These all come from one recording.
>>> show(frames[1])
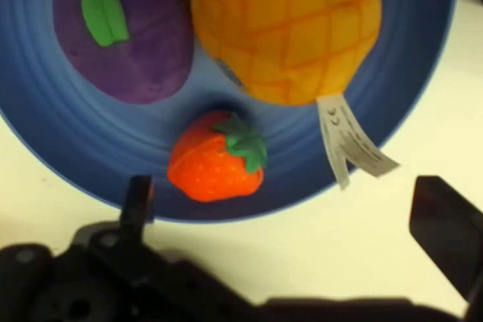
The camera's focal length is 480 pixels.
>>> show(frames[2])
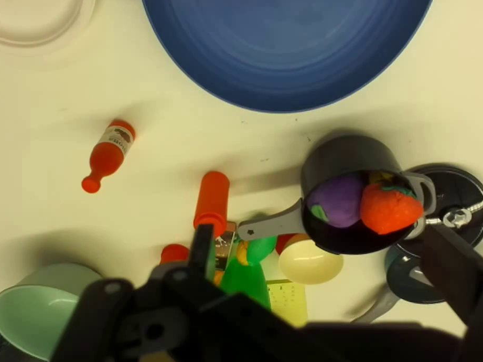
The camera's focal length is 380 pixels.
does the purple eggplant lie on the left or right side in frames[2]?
Right.
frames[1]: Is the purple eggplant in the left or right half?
Left.
